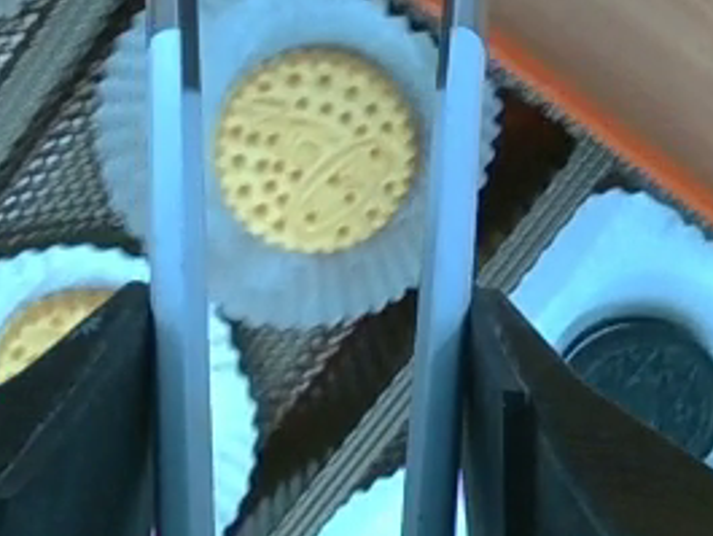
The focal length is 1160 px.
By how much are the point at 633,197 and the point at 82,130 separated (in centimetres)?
13.2

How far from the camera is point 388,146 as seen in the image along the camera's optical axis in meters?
0.268

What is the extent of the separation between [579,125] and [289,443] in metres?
0.112

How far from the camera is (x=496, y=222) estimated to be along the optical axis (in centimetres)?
25.7

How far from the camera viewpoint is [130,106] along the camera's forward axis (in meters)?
0.260

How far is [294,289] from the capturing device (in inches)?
10.96

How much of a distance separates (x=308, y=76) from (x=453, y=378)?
145 mm

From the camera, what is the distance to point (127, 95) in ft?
0.848

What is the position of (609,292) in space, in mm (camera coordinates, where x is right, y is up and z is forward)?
(65, -6, 300)

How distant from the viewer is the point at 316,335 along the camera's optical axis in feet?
0.950

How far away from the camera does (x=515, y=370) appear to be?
0.366ft

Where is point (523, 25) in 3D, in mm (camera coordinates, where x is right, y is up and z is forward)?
(41, 59, 279)

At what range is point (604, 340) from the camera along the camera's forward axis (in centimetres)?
29.9

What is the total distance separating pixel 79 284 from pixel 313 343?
59mm

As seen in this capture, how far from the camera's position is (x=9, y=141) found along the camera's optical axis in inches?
9.14

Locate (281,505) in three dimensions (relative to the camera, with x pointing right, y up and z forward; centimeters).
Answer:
(-1.8, -5.5, 28.1)

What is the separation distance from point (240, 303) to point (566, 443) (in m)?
0.188
